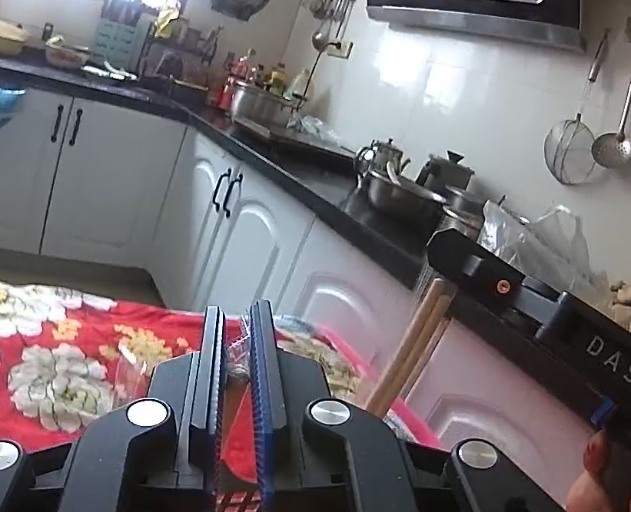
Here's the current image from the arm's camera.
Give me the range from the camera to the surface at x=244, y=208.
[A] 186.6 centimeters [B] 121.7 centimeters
B
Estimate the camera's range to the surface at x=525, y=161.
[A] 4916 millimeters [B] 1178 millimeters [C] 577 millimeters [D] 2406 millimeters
B
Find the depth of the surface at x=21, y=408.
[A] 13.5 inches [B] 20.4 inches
A
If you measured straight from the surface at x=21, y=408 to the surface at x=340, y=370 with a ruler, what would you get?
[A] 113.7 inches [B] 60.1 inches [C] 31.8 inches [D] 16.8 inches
D
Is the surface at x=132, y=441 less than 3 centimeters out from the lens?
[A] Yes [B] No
B
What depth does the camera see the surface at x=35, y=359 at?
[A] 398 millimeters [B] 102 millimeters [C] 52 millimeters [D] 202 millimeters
A
